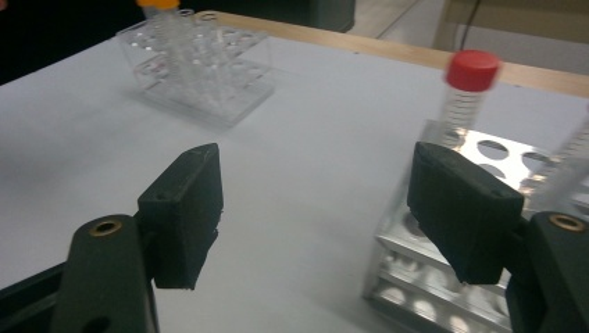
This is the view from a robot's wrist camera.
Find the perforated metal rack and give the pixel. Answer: column 500, row 149
